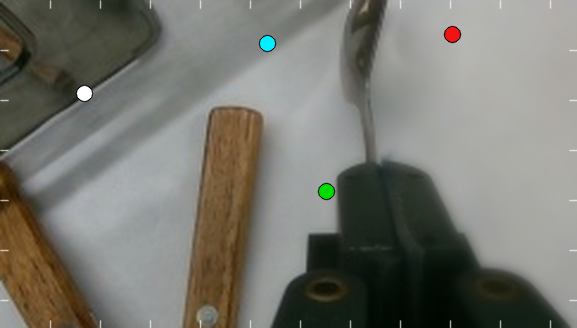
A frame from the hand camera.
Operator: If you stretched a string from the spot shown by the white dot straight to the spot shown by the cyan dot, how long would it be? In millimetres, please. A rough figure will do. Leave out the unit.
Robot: 61
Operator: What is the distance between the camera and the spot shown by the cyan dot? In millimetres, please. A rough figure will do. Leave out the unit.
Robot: 177
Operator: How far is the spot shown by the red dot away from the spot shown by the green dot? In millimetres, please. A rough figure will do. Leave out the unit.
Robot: 71
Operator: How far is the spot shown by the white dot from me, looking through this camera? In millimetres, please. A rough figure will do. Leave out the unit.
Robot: 172
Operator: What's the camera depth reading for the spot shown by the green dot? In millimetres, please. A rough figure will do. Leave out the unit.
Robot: 163
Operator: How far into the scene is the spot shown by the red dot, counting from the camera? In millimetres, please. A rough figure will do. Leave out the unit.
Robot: 175
